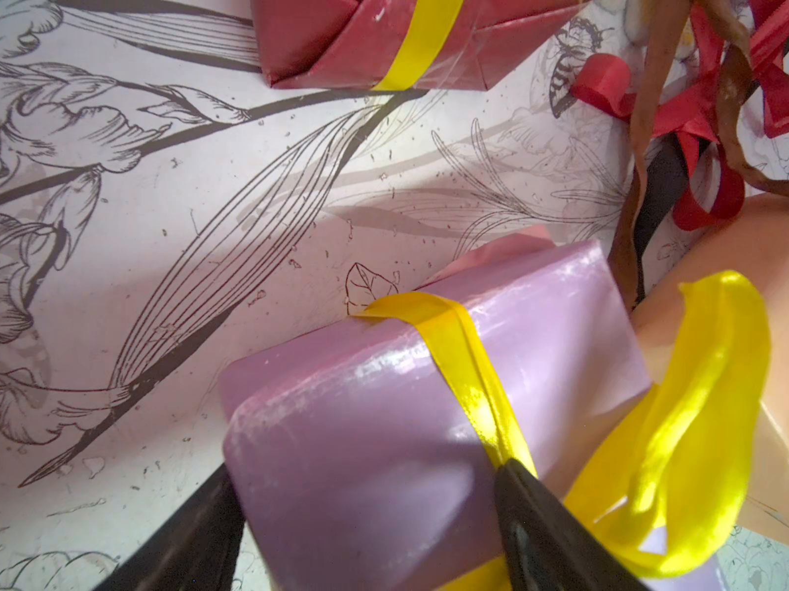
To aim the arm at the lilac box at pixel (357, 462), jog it 0.004 metres to the left and 0.017 metres up.
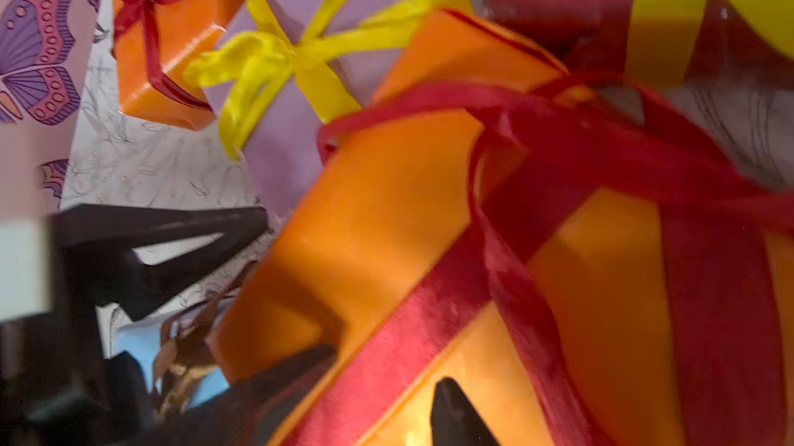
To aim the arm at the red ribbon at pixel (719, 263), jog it 0.092 metres to the right and 0.024 metres up.
